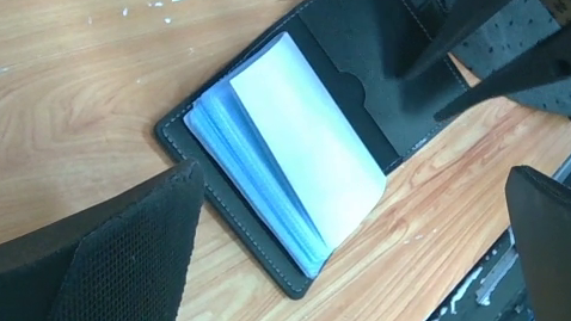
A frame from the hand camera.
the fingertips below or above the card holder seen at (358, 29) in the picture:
Below.
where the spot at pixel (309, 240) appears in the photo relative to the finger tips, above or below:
Below.
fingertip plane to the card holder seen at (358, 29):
138 mm.
